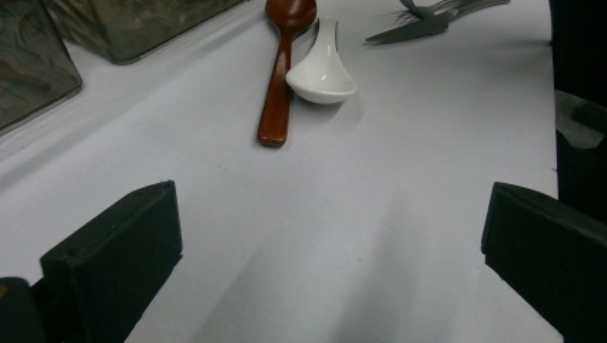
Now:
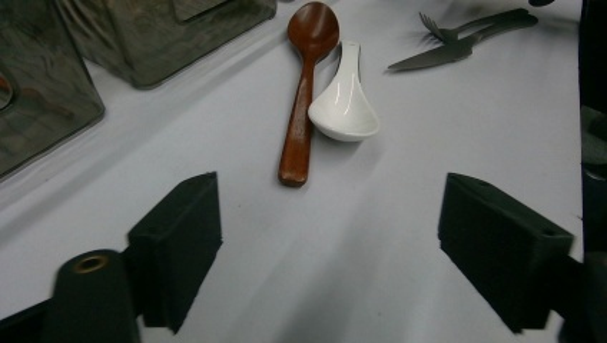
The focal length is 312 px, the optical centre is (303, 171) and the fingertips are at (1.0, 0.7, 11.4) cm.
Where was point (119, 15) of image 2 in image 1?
out of view
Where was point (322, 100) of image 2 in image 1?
[300, 68]
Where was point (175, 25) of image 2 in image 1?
[152, 1]
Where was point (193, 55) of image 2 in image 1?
[172, 32]
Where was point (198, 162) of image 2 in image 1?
[177, 128]
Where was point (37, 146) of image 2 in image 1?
[12, 116]
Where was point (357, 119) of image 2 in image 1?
[335, 82]
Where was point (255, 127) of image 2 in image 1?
[234, 96]
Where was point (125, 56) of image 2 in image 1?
[102, 32]
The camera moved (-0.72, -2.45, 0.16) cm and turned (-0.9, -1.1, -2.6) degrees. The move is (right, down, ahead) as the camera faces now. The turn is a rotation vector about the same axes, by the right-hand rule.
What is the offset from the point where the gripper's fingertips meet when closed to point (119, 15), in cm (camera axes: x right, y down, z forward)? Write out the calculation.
Match in image 1: out of view, so can't triangulate
Estimated depth ≈ 16.0 cm
Right of the camera ≈ -9.6 cm
Down from the camera ≈ -8.2 cm
From the fingertips = (right, down, depth) − fingertips = (-9.6, -8.2, 16.0) − (1.0, 0.7, 11.4) = (-10.6, -8.9, 4.6) cm
Would closing now pinch that exact spot? no
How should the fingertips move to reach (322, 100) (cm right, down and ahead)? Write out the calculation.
Match in image 1: (300, 68)
Lens distortion: small
With the camera's turn undone = (300, 68) rotated by (0.9, 1.1, 2.6) degrees = (311, 63)
Disparity in y = 63 − 100 = -37 px
Pixels from centre = 63 − 171 = -108 px
Depth = (focal length × move down − pixels from centre × move ahead) / disparity = (312 × (-2.45) − (-108) × 0.16) / (-37) = (-764.4 − (-17.28)) / (-37) = -747.12 / (-37) = 20.2 cm
Right of the camera = (x − centre x) × depth / focal length = (322 − 303) × 20.2 / 312 = 1.2 cm
Down from the camera = (y − centre y) × depth / focal length = (100 − 171) × 20.2 / 312 = -4.6 cm
From the fingertips = (right, down, depth) − fingertips = (1.2, -4.6, 20.2) − (1.0, 0.7, 11.4) = (0.2, -5.3, 8.8) cm
Would closing now pinch that exact spot? no
